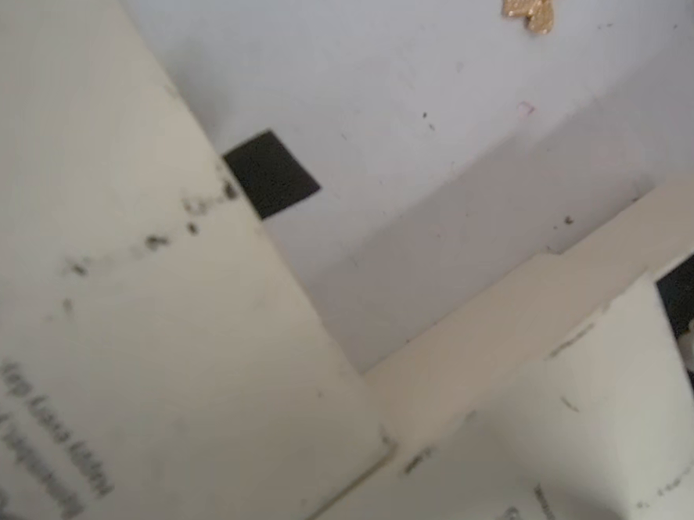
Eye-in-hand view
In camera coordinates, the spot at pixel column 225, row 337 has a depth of 7 centimetres.
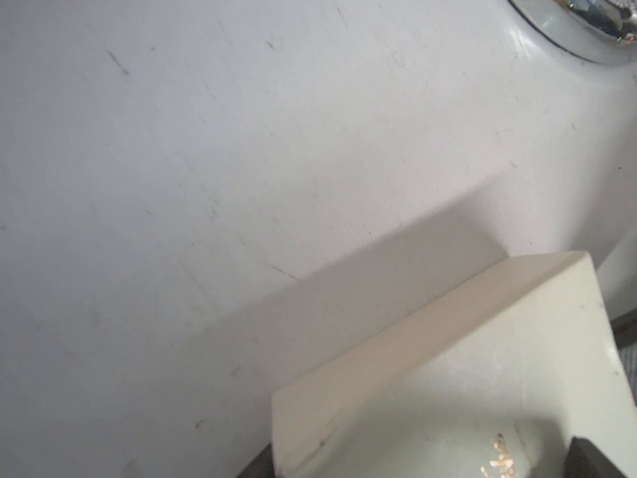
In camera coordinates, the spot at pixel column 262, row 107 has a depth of 11 centimetres.
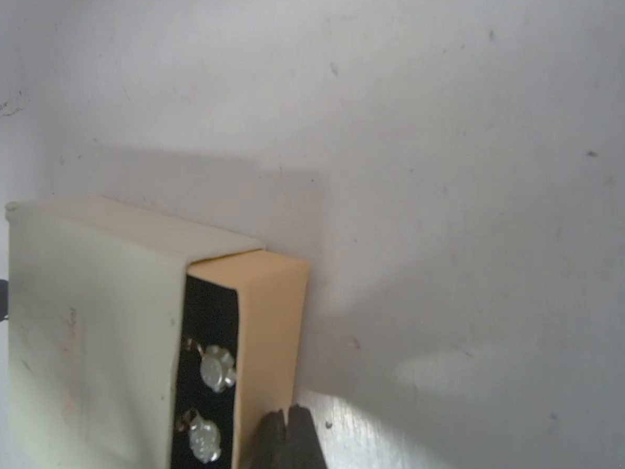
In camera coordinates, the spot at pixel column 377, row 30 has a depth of 9 centimetres.
